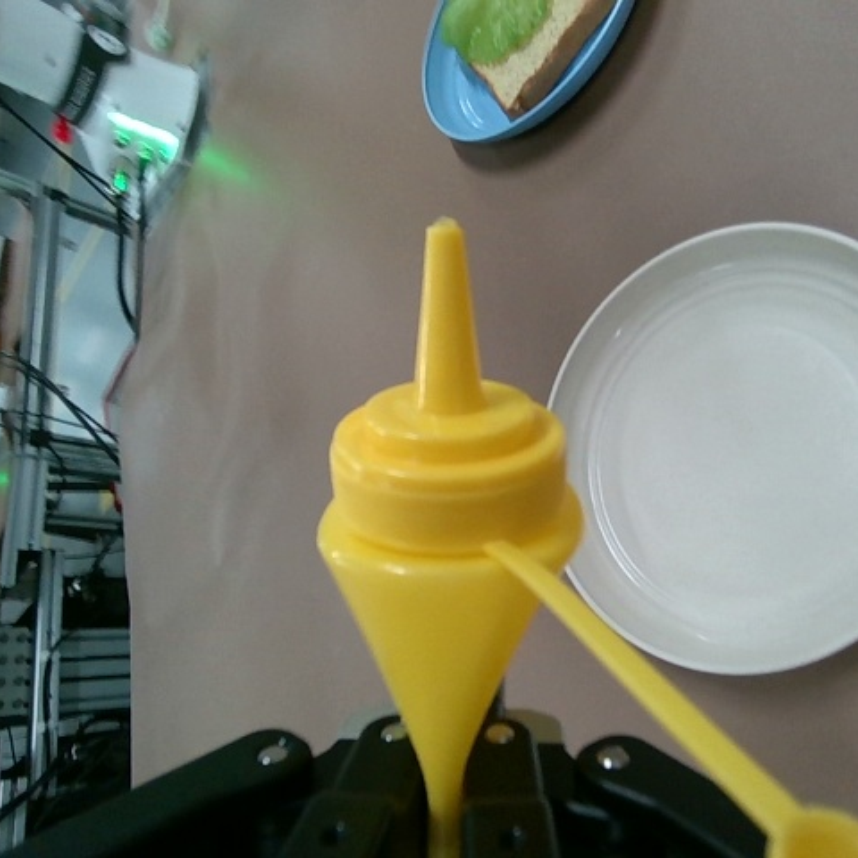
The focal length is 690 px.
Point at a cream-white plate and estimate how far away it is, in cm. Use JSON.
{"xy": [762, 401], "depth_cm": 31.5}
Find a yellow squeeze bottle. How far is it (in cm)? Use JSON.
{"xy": [447, 465], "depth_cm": 10.1}
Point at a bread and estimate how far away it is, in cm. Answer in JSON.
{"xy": [522, 79], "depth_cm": 45.0}
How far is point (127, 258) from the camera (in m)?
0.985
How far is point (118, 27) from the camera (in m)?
0.917
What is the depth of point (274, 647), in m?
0.562
